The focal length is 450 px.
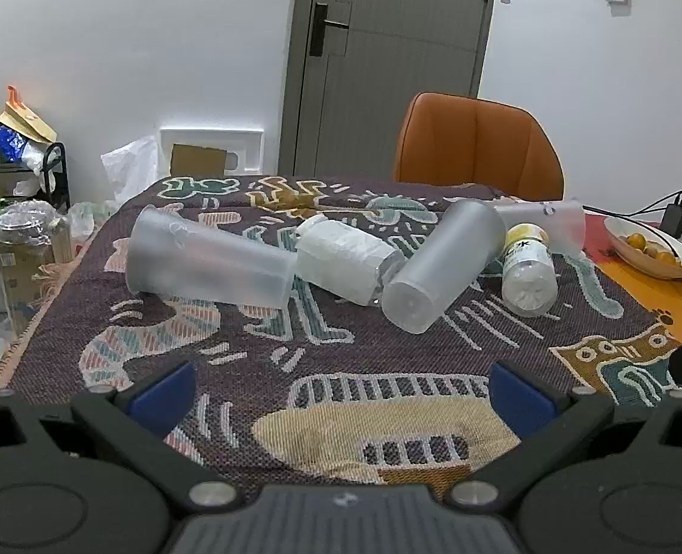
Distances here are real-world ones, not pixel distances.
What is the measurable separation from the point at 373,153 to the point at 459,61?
59.8 cm

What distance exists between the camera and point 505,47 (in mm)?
1651

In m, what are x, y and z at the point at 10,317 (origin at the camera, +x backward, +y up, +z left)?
(-1.209, -0.151, 1.119)

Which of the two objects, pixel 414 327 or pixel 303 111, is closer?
pixel 414 327

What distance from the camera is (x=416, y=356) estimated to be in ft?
1.28

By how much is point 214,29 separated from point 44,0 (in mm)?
817

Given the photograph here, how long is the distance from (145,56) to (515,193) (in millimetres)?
1541

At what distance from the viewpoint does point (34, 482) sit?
0.175ft

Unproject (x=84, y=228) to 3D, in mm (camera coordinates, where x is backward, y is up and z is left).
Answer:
(-1528, 181, 998)

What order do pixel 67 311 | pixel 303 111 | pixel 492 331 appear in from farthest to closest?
1. pixel 303 111
2. pixel 492 331
3. pixel 67 311

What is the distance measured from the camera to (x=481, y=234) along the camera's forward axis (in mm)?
487

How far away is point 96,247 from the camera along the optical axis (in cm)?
48.6

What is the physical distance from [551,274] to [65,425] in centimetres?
46.9

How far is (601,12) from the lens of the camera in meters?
1.06

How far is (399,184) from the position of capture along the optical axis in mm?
795

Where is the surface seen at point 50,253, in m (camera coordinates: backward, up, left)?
(-1.188, 0.064, 0.910)

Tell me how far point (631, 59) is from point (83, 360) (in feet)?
4.72

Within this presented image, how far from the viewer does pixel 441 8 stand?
66.50 inches

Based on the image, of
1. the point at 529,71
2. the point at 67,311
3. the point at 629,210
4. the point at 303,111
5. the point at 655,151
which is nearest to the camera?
the point at 67,311

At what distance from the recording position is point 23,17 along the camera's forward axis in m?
1.33

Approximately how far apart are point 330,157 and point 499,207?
1.47 m

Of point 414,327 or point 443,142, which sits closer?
point 414,327

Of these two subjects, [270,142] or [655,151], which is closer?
[655,151]
